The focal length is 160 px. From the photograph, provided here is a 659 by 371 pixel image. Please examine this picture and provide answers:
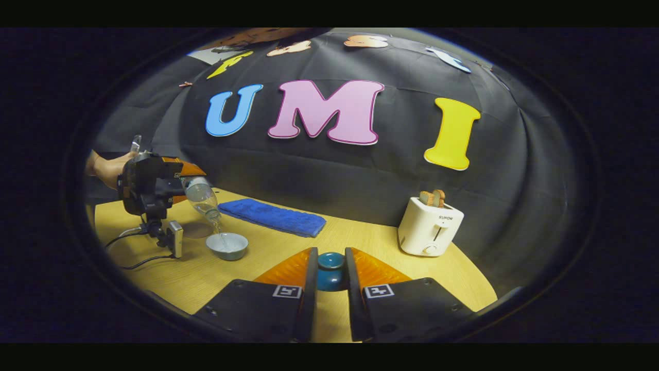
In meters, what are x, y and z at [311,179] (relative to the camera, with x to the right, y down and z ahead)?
(-0.063, -0.074, 0.536)

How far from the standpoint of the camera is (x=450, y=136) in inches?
14.32

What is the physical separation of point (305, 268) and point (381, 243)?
14.10 inches

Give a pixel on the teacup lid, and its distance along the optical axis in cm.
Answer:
(331, 270), 11.7 cm

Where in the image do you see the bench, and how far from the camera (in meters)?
(267, 257), 0.278 meters

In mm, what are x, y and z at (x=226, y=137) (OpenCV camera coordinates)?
(-471, -312, 532)

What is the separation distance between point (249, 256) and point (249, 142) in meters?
0.489

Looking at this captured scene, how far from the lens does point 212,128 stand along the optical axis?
50.9cm

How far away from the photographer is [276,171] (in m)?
0.552

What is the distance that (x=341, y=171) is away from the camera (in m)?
0.503

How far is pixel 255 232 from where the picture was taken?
0.370 m

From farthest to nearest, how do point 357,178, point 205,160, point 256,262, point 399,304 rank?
point 205,160 → point 357,178 → point 256,262 → point 399,304

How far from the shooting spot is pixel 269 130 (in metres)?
0.484

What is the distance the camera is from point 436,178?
44.0 cm

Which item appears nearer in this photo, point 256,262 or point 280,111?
point 256,262

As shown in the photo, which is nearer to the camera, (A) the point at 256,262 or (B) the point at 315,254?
(B) the point at 315,254

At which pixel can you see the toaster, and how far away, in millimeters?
(429, 229), 314 millimeters

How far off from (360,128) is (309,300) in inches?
19.24

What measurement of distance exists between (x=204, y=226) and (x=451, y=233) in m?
0.669

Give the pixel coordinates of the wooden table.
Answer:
(360, 240)

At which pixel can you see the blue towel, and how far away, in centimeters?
(272,217), 45.9 centimeters

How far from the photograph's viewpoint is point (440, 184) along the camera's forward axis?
0.445 metres
